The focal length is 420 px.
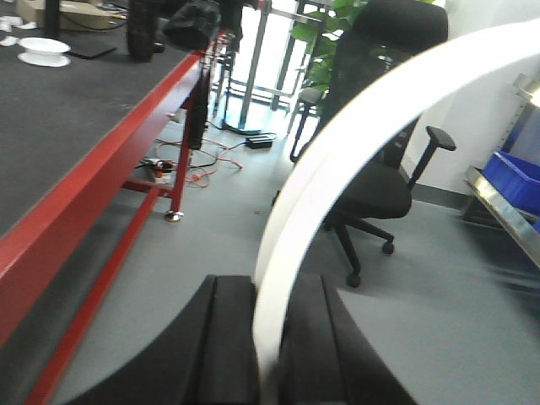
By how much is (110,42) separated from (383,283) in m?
1.364

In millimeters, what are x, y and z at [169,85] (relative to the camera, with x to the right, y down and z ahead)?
(-225, -247, 1051)

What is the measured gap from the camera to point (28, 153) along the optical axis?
0.631 meters

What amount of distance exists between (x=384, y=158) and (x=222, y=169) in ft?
2.747

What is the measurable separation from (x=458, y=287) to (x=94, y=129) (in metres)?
1.686

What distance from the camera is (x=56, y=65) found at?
975 millimetres

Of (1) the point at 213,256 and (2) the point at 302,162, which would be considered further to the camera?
(1) the point at 213,256

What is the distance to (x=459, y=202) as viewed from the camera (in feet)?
7.974

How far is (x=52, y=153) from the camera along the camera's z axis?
2.114 feet

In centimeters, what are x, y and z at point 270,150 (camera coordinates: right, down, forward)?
(7.0, -20.3, 254.1)

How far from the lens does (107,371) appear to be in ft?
3.867

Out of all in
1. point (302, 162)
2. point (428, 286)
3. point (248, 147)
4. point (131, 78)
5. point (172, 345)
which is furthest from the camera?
point (248, 147)

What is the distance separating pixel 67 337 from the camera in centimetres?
108.1

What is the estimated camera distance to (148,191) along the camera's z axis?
1.715 m

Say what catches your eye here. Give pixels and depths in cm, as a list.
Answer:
- blue bin (515, 180): 191.1 cm
- white curved PVC pipe strap (338, 159): 8.8 cm

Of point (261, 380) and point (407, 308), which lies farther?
point (407, 308)

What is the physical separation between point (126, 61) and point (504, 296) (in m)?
1.819

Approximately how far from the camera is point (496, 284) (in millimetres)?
1912
